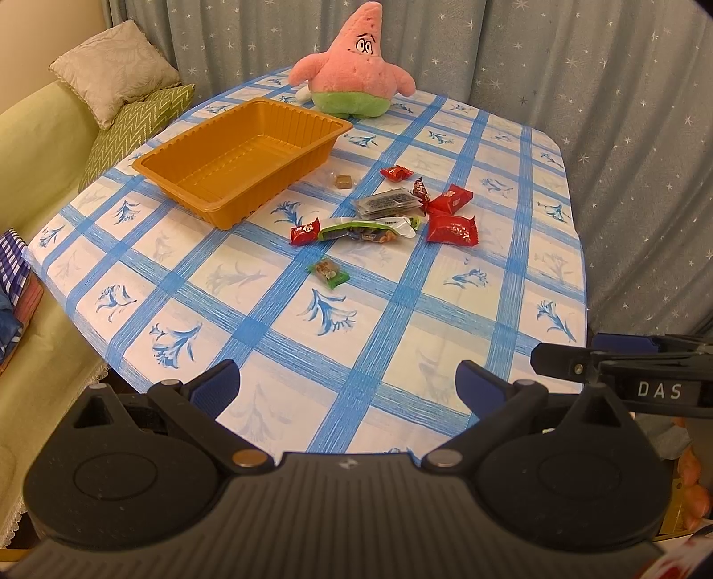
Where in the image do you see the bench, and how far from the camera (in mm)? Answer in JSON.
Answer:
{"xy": [401, 311], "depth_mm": 336}

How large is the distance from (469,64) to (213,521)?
35.65 inches

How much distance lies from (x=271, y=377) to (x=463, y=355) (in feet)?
0.601

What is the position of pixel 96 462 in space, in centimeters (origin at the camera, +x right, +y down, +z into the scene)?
(-5.2, 3.7, 4.6)

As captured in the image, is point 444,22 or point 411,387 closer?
point 411,387

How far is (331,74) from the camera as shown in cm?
51.3

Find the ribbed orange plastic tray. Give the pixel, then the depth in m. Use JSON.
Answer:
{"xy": [240, 161], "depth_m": 0.499}

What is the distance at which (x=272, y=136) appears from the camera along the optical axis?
21.43 inches

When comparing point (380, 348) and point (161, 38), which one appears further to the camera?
point (161, 38)

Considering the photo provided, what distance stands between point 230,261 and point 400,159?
31.9cm

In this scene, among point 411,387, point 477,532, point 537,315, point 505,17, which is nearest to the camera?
point 477,532

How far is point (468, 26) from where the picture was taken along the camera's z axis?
57.6cm

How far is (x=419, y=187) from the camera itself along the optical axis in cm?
43.3

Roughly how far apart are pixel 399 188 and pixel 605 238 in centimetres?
87.2

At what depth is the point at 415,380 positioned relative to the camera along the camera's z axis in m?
0.289

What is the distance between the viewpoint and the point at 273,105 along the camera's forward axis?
0.509 metres

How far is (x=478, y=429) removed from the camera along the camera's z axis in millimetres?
68

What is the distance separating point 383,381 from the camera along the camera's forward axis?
28.8cm

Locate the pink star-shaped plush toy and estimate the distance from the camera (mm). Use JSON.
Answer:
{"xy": [351, 71], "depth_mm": 507}

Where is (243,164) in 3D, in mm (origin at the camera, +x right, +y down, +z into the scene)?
(-167, -189, 494)
